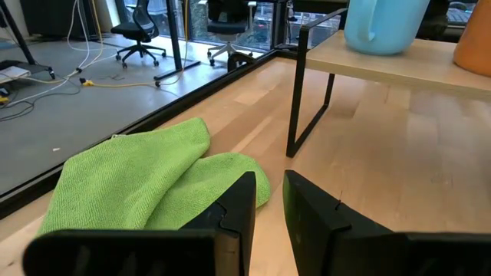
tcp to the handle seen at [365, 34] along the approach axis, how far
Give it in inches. Close to 7.8 inches.
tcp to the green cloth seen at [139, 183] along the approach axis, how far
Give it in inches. Close to 6.3 inches.
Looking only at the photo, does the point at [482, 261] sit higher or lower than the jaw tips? In the photo, the point at [482, 261] appears lower than the jaw tips.
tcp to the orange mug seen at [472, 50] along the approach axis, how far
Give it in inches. Close to 7.1 inches.
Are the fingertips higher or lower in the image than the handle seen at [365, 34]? In the image, the fingertips appear lower than the handle seen at [365, 34].
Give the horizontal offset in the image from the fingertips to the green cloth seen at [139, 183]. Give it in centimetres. 13.9 centimetres to the left, roughly.
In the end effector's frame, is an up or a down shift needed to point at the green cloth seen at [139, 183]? It's down in the gripper's frame.
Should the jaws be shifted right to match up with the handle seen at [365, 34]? Yes.
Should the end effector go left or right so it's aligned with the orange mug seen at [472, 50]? For the orange mug seen at [472, 50], it's right.
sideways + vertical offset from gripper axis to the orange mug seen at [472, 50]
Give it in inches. Shift 8.9 inches to the right and 2.2 inches up.
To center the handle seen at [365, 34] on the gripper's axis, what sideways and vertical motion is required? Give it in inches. The in-plane displacement from the gripper axis to the handle seen at [365, 34] amounts to 4.7 inches to the right and 2.9 inches up.
